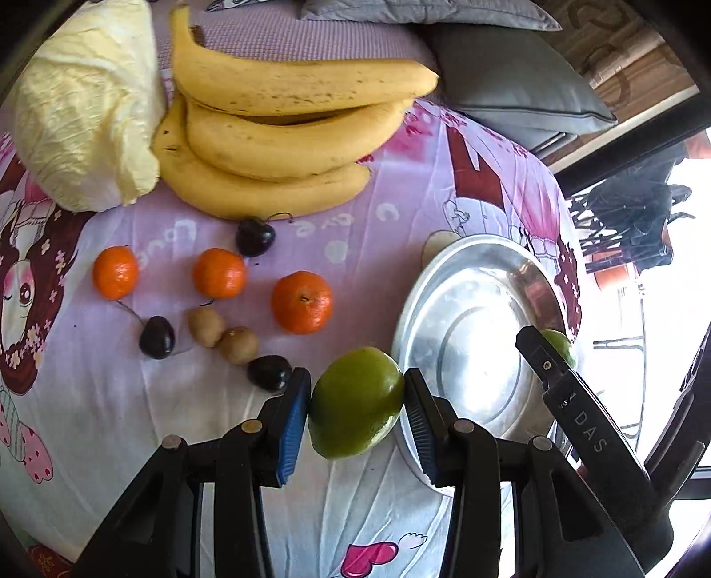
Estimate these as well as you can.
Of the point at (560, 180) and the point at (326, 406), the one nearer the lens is the point at (326, 406).
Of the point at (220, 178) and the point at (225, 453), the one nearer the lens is the point at (225, 453).
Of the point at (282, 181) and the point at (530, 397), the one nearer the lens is the point at (282, 181).
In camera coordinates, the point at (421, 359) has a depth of 0.232 meters.
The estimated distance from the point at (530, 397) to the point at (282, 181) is 0.350 meters.
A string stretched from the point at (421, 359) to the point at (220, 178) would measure 0.220 meters.
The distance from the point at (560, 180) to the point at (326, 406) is 1.076 meters.
